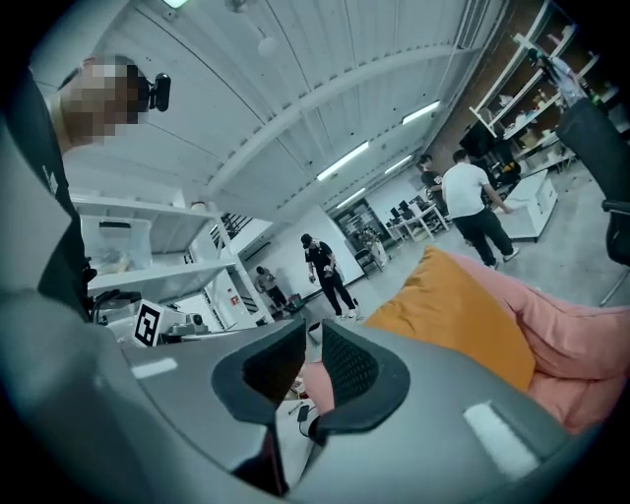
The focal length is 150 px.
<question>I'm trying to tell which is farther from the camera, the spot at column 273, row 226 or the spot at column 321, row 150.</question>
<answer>the spot at column 273, row 226</answer>
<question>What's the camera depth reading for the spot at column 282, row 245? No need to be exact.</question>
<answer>5.0 m</answer>
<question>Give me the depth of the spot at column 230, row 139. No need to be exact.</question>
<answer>1.5 m</answer>
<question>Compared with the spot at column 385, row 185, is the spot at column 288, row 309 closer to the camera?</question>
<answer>yep</answer>
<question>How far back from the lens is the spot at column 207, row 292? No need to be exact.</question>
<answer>1.2 m</answer>
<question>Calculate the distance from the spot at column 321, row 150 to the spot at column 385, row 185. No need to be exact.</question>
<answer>3.9 m</answer>
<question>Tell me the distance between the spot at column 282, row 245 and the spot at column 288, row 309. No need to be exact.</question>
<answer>2.1 m</answer>
